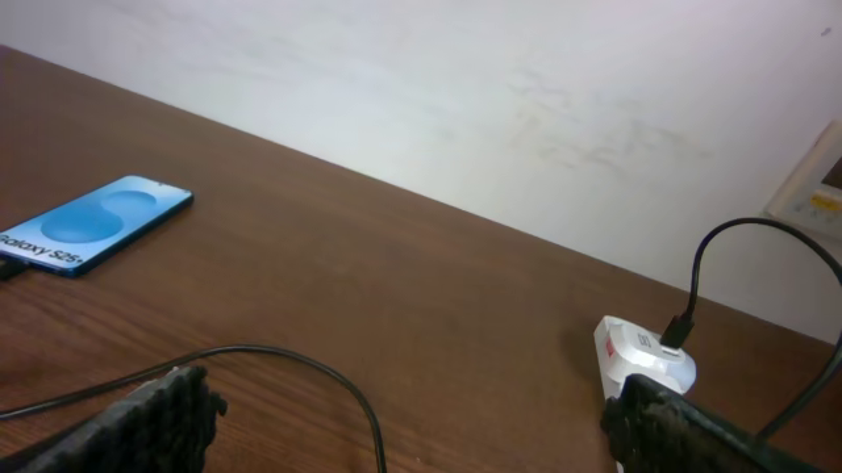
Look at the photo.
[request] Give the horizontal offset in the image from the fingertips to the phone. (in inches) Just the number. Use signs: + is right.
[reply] -11
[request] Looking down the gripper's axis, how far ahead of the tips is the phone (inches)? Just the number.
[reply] 9
